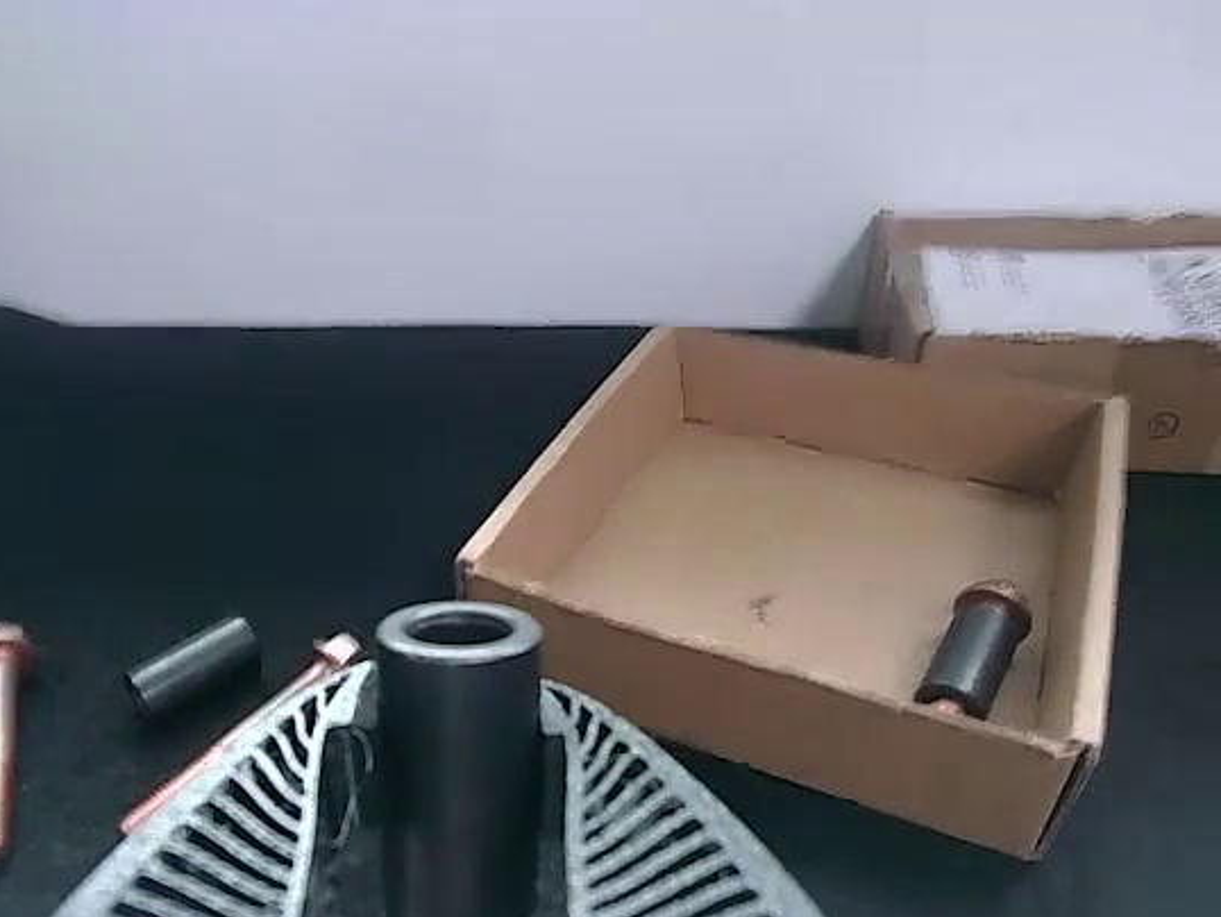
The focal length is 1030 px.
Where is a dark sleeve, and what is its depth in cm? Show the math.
Position in the image: (455, 770)
Endpoints: (377, 774), (541, 771)
Size in pixels = √((541 − 377)² + (774 − 771)²) = 164 px
Actual size ≈ 1.9 cm
Distance = focal length × actual size / size in pixels = 1030 × 1.9 / 164 = 11.9 cm
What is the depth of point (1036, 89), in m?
0.38
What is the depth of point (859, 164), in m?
0.41
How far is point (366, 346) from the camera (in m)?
0.47
